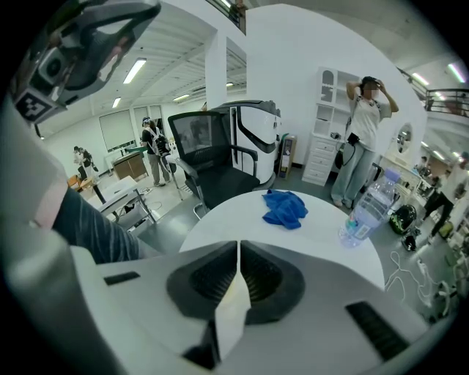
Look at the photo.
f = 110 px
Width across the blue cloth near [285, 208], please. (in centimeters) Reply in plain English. The blue cloth near [285, 208] measures 10.5 centimeters across.
